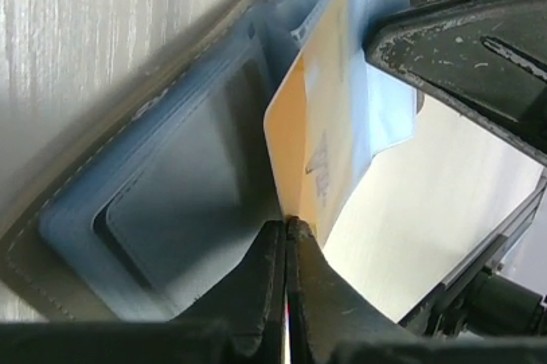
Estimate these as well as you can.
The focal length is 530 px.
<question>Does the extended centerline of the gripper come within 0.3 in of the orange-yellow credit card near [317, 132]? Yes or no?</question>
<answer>no</answer>
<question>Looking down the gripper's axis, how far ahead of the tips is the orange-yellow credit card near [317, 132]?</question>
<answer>In the pointing direction, the distance still to close between the jaws and the orange-yellow credit card near [317, 132] is 0.025 m.</answer>
